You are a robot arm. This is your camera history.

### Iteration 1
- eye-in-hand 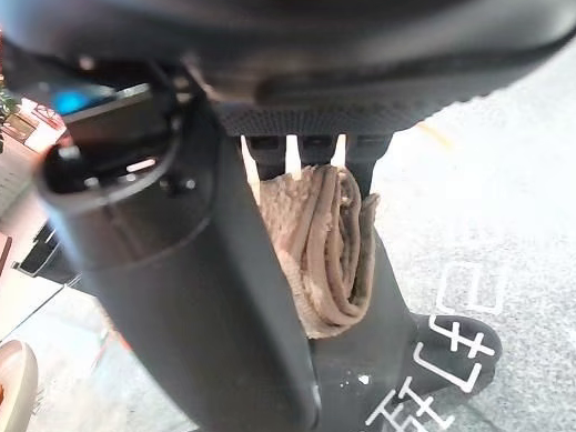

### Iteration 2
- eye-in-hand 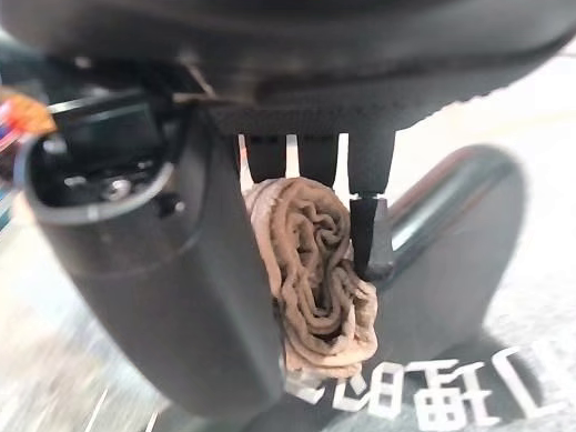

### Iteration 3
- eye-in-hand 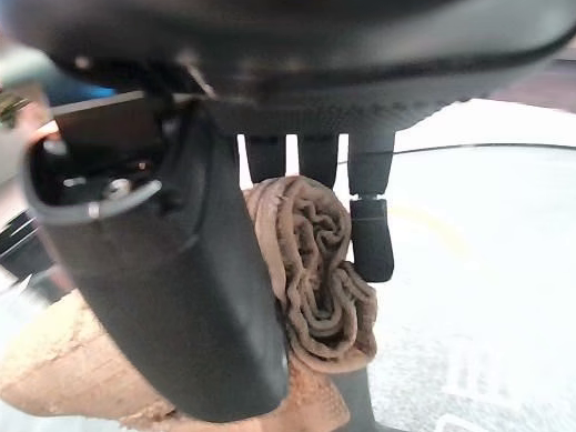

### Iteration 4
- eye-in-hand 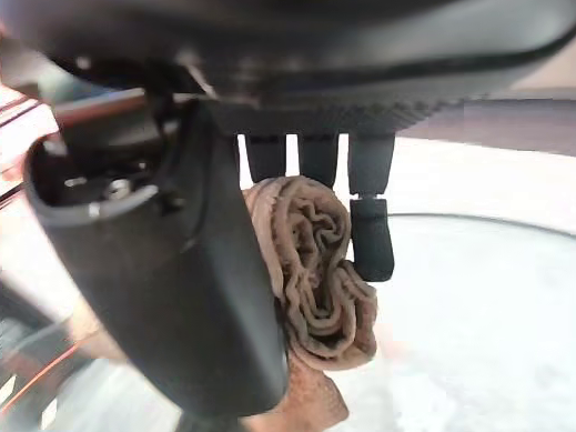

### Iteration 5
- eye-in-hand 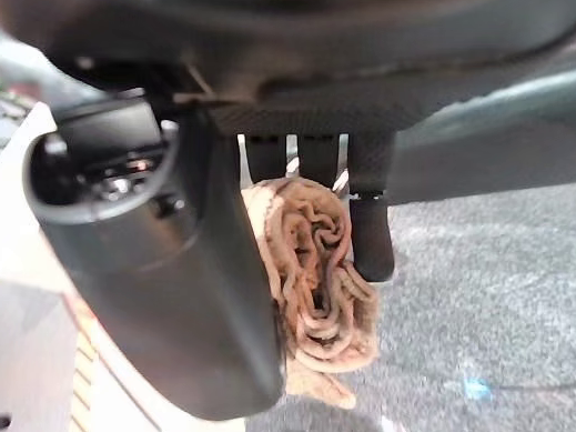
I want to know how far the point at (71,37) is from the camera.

4.6 cm

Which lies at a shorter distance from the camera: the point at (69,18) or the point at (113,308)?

the point at (69,18)

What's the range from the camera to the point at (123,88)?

5.5 cm

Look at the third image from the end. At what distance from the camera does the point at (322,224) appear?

10.9 cm

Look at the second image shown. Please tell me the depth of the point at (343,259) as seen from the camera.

11.1 cm

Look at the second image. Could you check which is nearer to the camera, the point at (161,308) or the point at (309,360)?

the point at (161,308)

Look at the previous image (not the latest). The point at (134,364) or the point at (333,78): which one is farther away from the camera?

the point at (134,364)

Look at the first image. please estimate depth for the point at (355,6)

4.5 cm

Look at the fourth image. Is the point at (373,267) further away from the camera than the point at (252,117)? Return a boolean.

true

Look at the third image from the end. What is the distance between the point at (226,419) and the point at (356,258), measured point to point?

6.3 cm

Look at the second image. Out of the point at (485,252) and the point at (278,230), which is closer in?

the point at (278,230)

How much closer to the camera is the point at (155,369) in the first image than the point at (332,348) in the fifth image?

3.3 cm

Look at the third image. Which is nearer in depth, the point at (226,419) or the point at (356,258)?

the point at (226,419)

